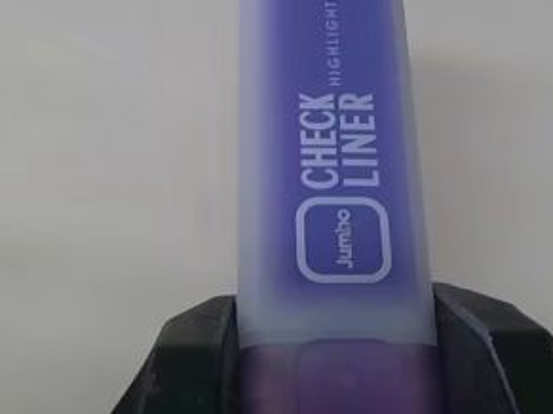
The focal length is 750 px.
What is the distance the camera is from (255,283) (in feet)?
0.295

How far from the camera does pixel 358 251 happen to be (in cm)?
9.2

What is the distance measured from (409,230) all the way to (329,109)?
0.020 meters

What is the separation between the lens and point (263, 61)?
10.5cm

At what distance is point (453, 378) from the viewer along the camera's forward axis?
8.5 cm

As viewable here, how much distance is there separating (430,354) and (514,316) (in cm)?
1.1

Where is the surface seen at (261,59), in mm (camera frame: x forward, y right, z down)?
(105, -2, -20)

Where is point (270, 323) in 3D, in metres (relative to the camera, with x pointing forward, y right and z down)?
(0.087, -0.001, 0.014)

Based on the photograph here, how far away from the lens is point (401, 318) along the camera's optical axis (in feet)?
0.289

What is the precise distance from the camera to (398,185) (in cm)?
9.6

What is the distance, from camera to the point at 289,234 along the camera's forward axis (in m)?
0.093

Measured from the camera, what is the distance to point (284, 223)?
93 millimetres

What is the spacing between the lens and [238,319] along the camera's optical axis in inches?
3.50

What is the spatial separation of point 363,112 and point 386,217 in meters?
0.015

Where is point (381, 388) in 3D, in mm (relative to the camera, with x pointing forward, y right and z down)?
(85, 12, 21)
